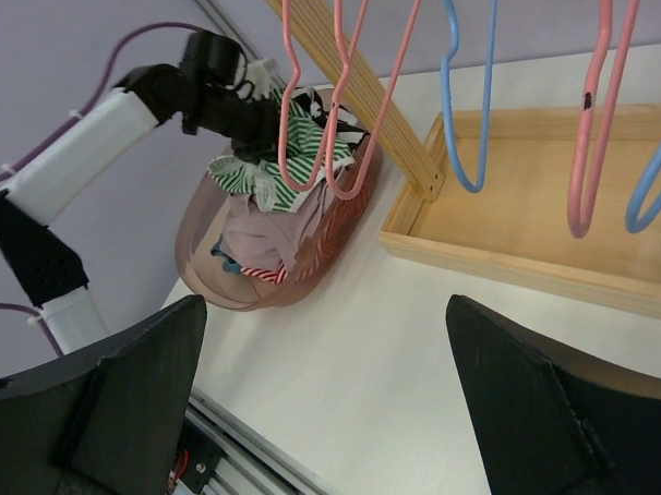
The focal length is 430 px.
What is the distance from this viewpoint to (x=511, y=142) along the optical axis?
0.622 m

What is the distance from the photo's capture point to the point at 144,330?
105 mm

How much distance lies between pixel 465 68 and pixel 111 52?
65.6 centimetres

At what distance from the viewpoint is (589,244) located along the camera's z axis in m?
0.492

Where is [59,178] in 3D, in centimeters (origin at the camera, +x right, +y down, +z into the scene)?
(-30.0, -7.7, 46.8)

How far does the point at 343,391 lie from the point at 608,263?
0.357m

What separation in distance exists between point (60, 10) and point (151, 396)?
87.2cm

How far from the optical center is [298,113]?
2.351 ft

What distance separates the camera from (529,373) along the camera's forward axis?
8.8cm

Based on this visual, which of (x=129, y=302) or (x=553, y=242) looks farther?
(x=129, y=302)

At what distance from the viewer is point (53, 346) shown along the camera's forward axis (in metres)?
0.511

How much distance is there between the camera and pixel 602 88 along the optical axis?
589 mm

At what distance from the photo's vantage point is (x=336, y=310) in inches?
25.63

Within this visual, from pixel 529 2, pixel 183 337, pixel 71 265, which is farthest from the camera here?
pixel 529 2

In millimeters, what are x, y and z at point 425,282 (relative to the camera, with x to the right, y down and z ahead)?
(132, 49, 590)

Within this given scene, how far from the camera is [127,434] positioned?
0.091 metres

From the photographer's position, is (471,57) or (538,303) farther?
(471,57)

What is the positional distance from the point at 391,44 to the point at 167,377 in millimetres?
818

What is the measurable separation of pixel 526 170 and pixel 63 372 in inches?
24.11

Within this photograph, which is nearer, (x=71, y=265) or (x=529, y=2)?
(x=71, y=265)

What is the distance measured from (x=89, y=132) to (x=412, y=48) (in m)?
0.574

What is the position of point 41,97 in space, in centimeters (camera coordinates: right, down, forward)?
(-49.8, -25.9, 72.8)

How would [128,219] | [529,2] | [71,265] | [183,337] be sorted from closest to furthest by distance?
[183,337] → [71,265] → [529,2] → [128,219]
